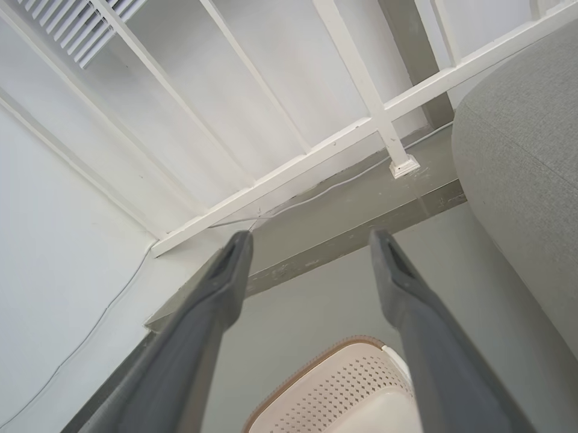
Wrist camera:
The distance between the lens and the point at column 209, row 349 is 73 mm.
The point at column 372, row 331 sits 603 mm from the camera.
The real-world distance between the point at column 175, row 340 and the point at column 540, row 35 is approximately 894 mm.
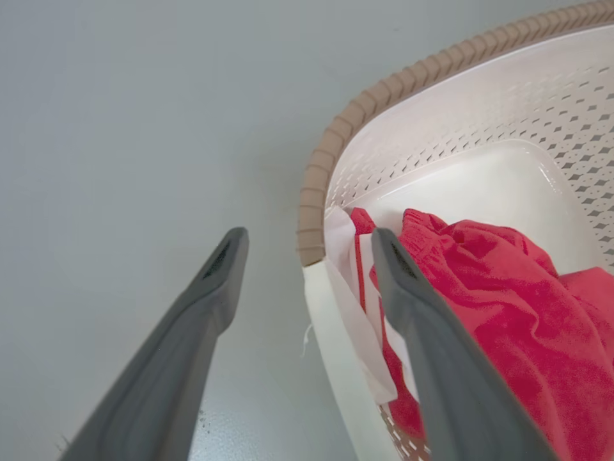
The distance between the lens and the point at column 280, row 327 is 254 mm.
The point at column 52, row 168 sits 245 mm from the camera.
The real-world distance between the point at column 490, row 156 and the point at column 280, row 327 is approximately 231 mm.
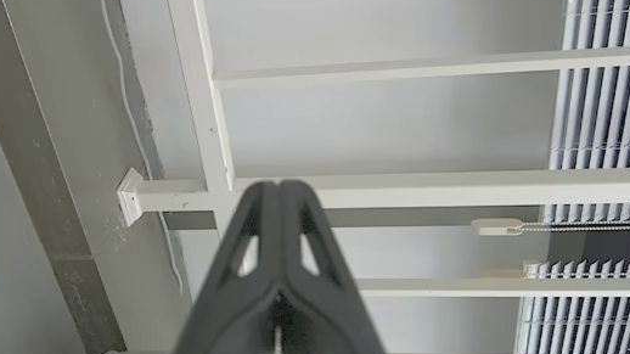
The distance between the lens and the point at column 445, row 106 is 1121 mm.
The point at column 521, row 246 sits 1207 mm from the camera.
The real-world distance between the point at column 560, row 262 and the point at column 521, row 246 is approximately 94 mm.
